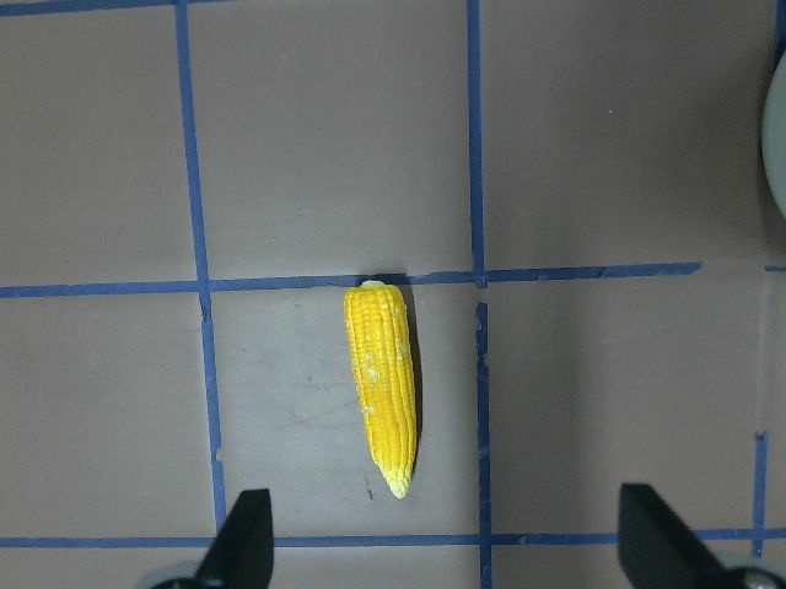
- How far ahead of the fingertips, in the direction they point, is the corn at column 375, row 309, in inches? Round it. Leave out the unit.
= 11
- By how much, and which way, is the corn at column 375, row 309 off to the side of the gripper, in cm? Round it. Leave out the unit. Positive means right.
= -3
